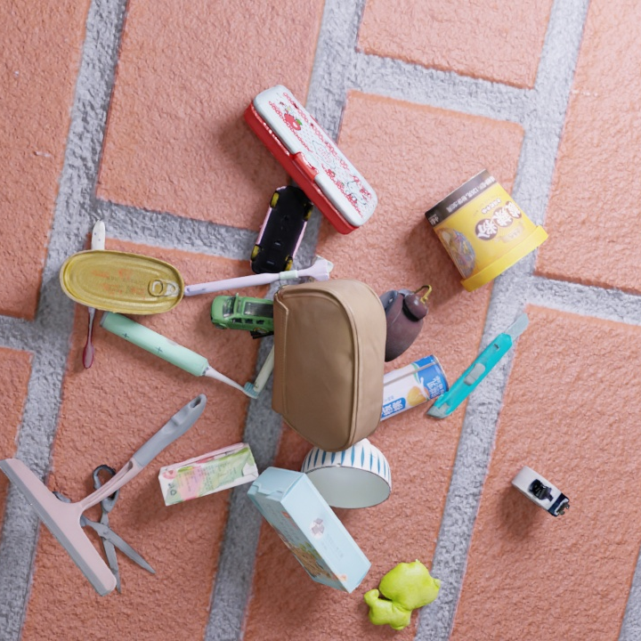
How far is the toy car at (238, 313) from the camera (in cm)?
102.8
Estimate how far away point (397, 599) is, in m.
1.079
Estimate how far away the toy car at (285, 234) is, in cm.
102.7
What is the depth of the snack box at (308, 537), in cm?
102.7
